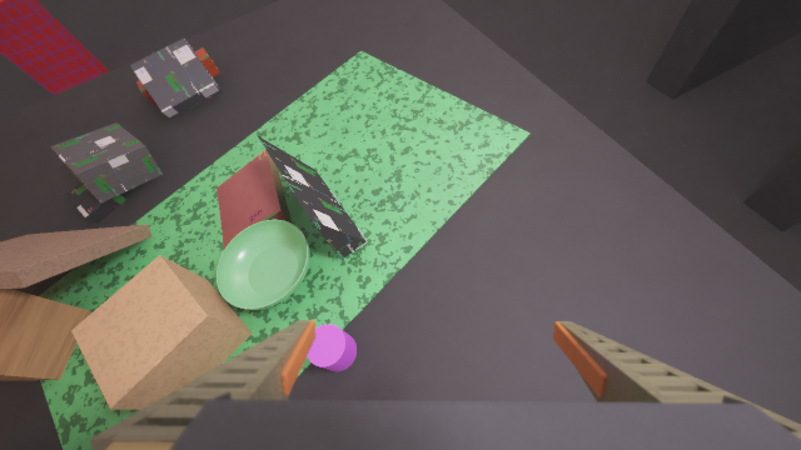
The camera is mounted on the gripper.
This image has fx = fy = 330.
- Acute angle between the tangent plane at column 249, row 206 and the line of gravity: 71 degrees
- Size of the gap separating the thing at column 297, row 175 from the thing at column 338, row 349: 7.2 cm
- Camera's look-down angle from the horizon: 59 degrees
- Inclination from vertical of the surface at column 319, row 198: 22 degrees
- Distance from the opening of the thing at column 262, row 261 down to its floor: 2.2 cm
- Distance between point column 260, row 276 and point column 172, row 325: 9.3 cm
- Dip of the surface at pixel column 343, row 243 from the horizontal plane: 90 degrees
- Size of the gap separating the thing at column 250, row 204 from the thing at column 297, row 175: 1.2 cm
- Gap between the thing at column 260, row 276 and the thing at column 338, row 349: 5.0 cm
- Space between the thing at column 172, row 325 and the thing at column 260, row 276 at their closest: 0.7 cm
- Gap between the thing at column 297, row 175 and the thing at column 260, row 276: 1.6 cm
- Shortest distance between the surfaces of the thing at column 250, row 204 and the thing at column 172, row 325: 3.5 cm
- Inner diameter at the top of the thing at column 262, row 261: 9.1 cm
